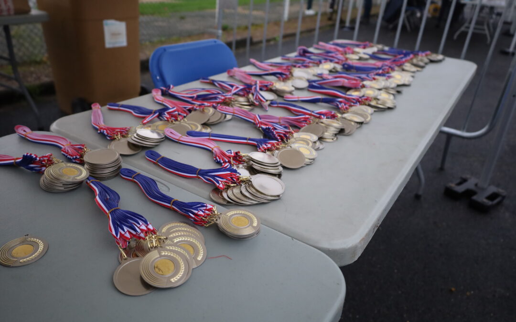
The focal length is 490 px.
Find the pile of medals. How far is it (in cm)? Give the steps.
Position in the image: (160, 259)
Endpoints: (115, 284), (202, 236)
Size in pixels = √((202 - 115)² + (284 - 236)²) = 99 px
Real size ≈ 13.9 cm
Depth = focal length × real size / size in pixels = 490 × 13.9 / 99 = 68.8 cm
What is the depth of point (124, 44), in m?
2.571
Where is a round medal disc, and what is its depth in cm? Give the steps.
Position in the image: (165, 268)
Endpoints: (140, 266), (191, 270)
Size in pixels = √((191 - 140)² + (270 - 266)²) = 51 px
Real size ≈ 6.9 cm
Depth = focal length × real size / size in pixels = 490 × 6.9 / 51 = 66.3 cm
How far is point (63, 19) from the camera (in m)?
2.381
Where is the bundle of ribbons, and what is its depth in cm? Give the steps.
Position in the image: (167, 201)
Endpoints: (120, 172), (208, 219)
Size in pixels = √((208 - 120)² + (219 - 172)²) = 100 px
Real size ≈ 16.0 cm
Depth = focal length × real size / size in pixels = 490 × 16.0 / 100 = 78.4 cm
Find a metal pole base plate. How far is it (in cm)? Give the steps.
Position in the image: (476, 193)
Endpoints: (446, 185), (503, 200)
Size in pixels = √((503 - 446)² + (200 - 185)²) = 59 px
Real size ≈ 26.1 cm
Depth = focal length × real size / size in pixels = 490 × 26.1 / 59 = 216.8 cm
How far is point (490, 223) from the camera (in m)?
2.034
